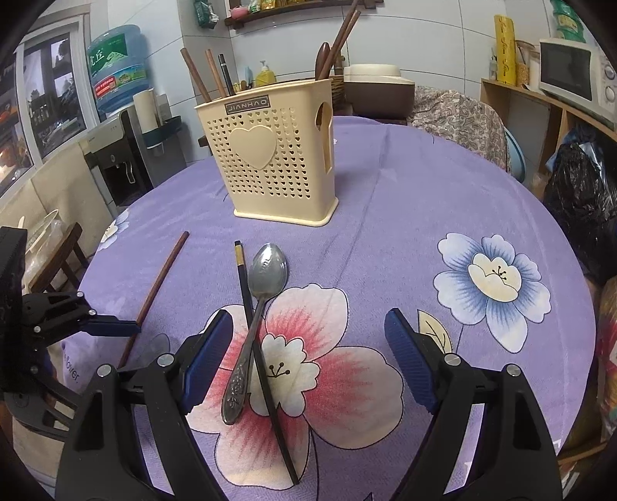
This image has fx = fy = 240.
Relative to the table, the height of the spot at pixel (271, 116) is 125 mm.
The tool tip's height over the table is 50 mm.
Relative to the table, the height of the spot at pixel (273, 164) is 73 mm.
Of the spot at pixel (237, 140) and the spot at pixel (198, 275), the spot at pixel (198, 275) is lower.
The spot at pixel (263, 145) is 96 mm above the table.
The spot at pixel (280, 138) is 102 mm above the table.
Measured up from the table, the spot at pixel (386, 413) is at 0 mm.
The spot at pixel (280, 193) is 37 mm above the table.
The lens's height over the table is 165 mm.
